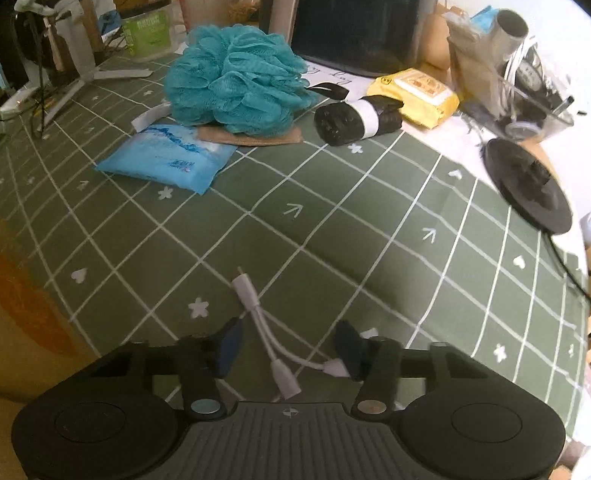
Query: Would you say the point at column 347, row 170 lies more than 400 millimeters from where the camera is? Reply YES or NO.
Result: NO
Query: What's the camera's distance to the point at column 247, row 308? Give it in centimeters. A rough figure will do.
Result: 17 centimeters
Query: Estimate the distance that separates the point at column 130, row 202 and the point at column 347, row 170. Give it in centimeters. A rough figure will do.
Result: 19 centimeters
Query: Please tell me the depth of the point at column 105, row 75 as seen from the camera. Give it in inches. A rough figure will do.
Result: 13 inches
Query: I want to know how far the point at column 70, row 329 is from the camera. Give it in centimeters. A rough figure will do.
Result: 15 centimeters
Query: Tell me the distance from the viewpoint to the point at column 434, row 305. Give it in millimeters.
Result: 176 millimeters
